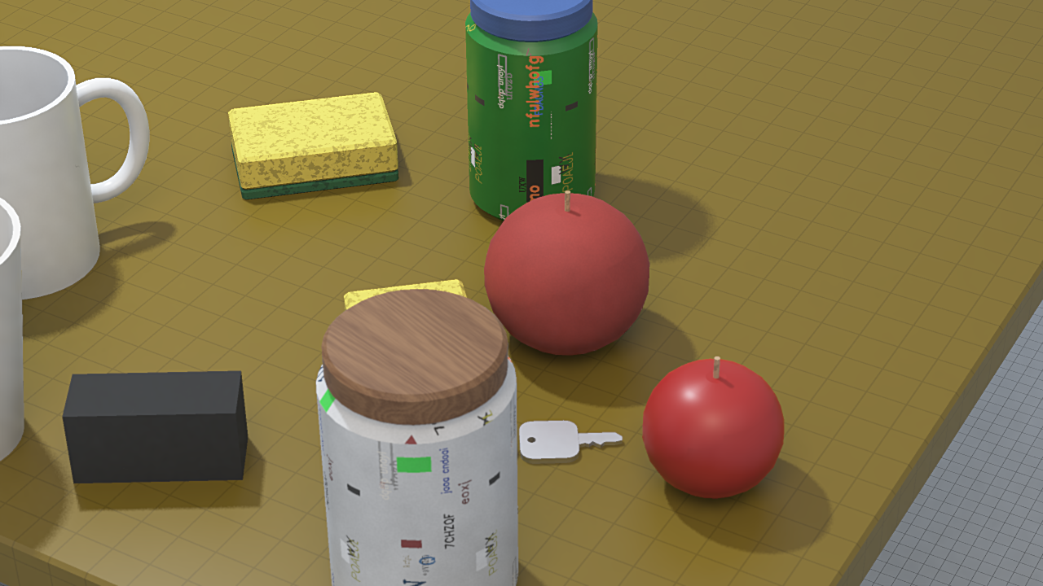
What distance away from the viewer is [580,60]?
1073 millimetres

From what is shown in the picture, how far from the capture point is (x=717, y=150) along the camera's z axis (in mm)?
1185

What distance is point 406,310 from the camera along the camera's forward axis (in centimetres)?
84.7

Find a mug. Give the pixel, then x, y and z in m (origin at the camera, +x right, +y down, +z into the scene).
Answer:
[57, 164], at (-0.227, -0.063, 1.045)

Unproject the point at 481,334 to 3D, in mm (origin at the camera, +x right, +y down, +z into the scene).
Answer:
(-15, 16, 834)

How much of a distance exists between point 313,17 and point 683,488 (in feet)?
1.64

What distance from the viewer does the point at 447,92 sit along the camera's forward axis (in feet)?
4.06

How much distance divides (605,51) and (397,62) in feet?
0.41

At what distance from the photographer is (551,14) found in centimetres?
105.3

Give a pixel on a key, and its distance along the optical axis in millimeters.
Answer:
[558,441], 976 millimeters

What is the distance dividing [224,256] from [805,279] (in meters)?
0.30

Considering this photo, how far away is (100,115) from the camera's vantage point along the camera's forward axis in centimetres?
122.0

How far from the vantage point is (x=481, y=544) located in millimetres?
853

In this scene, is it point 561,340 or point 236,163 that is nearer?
point 561,340

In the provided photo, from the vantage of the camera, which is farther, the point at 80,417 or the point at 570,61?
the point at 570,61

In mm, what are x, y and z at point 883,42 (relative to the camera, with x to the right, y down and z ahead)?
(217, -150, 1283)

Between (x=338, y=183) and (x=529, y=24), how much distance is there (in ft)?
0.53

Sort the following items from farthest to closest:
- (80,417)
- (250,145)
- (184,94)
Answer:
(184,94)
(250,145)
(80,417)

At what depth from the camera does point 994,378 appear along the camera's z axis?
2.05 m
